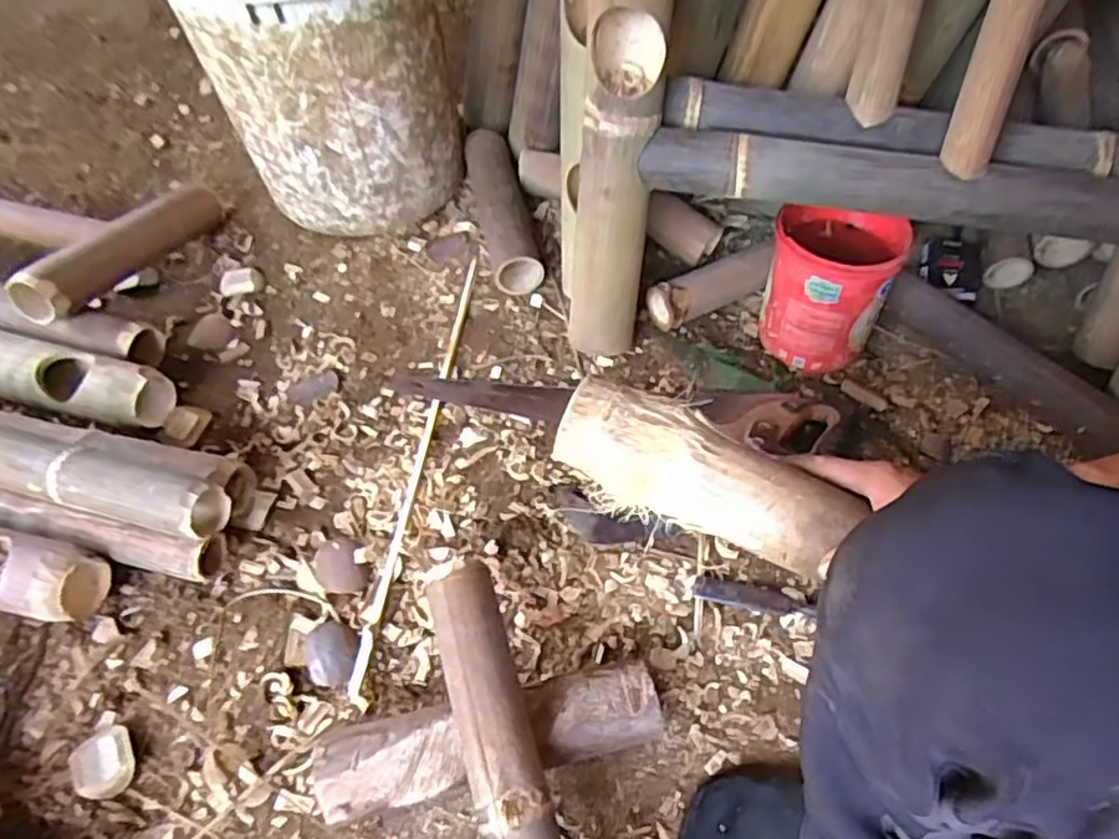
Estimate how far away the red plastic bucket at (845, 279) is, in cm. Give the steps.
Opposite edges: (844, 209), (819, 375)
Actual span ~ 19.4 cm
Apparent span = sqrt((844 - 819)**2 + (375 - 209)**2) = 168 px
Focal length ~ 720 px
Distance from the camera = focal length * actual span / apparent span = 720 * 19.4 / 168 = 83.1 cm
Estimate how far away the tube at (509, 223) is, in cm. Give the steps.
Opposite edges: (478, 129), (524, 295)
Actual span ~ 22.5 cm
Apparent span = sqrt((524 - 478)**2 + (295 - 129)**2) = 172 px
Distance from the camera = focal length * actual span / apparent span = 720 * 22.5 / 172 = 94.2 cm
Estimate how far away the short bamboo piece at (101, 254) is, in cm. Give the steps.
Opposite edges: (17, 308), (219, 199)
Actual span ~ 27.0 cm
Apparent span = sqrt((219 - 17)**2 + (308 - 199)**2) = 230 px
Distance from the camera = focal length * actual span / apparent span = 720 * 27.0 / 230 = 84.5 cm
